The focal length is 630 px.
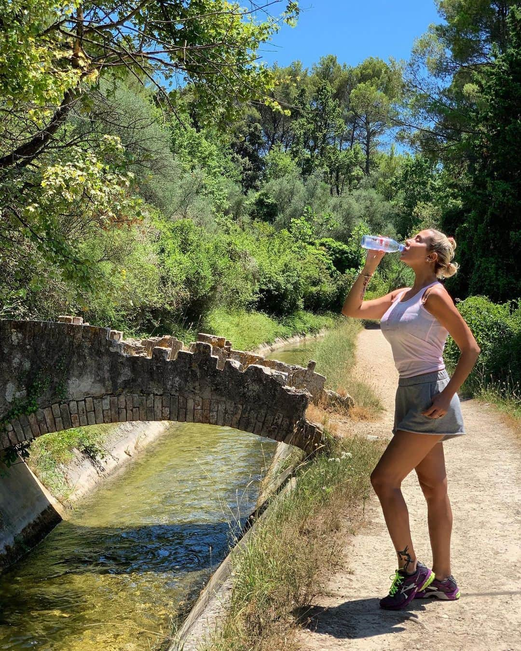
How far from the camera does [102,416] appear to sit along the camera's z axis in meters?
7.64

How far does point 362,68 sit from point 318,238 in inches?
1073

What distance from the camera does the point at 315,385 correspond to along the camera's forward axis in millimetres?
9320

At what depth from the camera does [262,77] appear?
10.0 meters

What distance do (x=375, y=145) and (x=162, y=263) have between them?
48.5 meters

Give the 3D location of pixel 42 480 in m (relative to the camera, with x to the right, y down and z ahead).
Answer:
(-3.20, 2.28, 9.23)

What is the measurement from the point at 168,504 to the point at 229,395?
2.75 meters

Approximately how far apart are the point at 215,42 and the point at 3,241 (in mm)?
4346

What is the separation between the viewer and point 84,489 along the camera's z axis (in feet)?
32.8

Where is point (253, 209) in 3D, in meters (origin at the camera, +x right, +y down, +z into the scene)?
(-0.54, -8.92, 48.19)

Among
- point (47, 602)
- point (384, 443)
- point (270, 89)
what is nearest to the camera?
point (47, 602)

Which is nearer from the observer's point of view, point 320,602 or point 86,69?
point 320,602

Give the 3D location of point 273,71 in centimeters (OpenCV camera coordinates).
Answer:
(22, -427, 1056)

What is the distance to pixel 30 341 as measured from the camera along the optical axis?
7418mm

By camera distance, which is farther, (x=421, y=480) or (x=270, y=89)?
(x=270, y=89)

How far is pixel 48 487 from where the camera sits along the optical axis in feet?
30.5

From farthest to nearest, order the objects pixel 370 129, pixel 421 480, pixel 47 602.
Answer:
pixel 370 129, pixel 47 602, pixel 421 480

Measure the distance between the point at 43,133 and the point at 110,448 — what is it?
6037mm

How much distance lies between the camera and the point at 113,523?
29.0 ft

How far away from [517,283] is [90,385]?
13526 millimetres

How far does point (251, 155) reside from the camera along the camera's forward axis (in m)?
56.9

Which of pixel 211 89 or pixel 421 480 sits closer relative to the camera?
pixel 421 480

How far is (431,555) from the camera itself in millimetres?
4848
